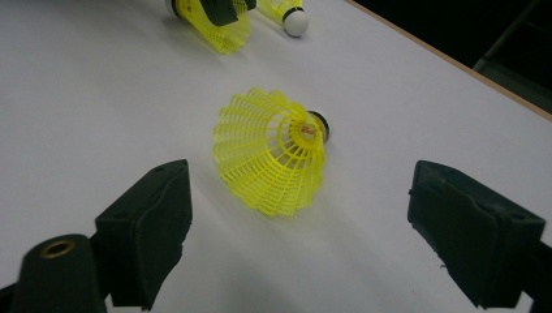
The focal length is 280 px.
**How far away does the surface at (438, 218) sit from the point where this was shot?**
0.083 meters.

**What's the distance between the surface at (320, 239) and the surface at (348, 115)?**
0.124 meters

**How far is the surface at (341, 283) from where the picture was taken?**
Maybe 0.140 meters.

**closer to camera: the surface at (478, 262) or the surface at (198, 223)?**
It looks like the surface at (478, 262) is nearer.

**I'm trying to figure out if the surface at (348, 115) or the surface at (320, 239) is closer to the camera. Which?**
The nearer one is the surface at (320, 239).

